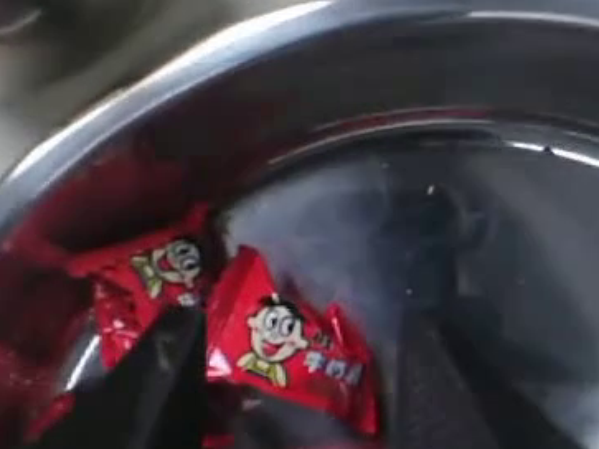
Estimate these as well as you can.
Kindly provide the distance between point (510, 393) and point (403, 297). (Unit: inches) Leave out the unit.
3.1
Kindly provide the distance between point (349, 274) and point (373, 253). (Unit: inches) Leave out the unit.
0.3
Kindly provide the distance between point (45, 38) and point (254, 202). (Unit: inches) Leave out the unit.
2.1
Could you estimate how far point (403, 297) is from the camera, in inches? Leave out the unit.
6.8
